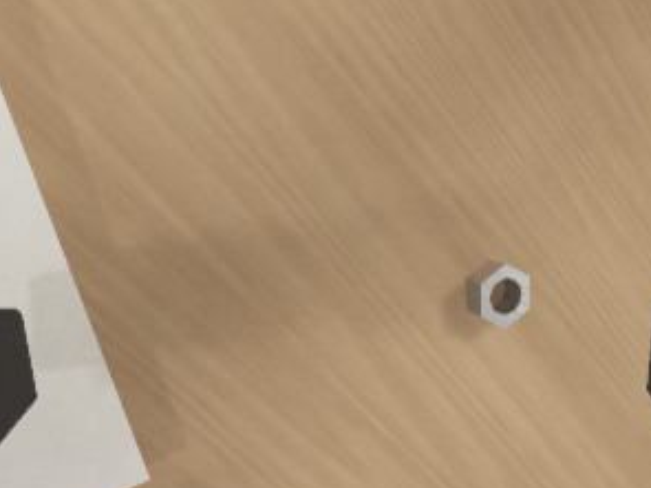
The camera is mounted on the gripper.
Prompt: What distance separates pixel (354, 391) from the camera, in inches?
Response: 6.9 inches

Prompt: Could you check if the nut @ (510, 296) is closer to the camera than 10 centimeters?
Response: nope

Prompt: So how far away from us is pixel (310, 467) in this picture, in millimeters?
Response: 176 millimeters

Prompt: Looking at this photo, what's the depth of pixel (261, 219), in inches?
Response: 6.4 inches

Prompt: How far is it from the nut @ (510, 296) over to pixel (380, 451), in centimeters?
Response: 4.5 centimeters

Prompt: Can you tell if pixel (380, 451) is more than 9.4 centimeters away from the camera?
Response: yep

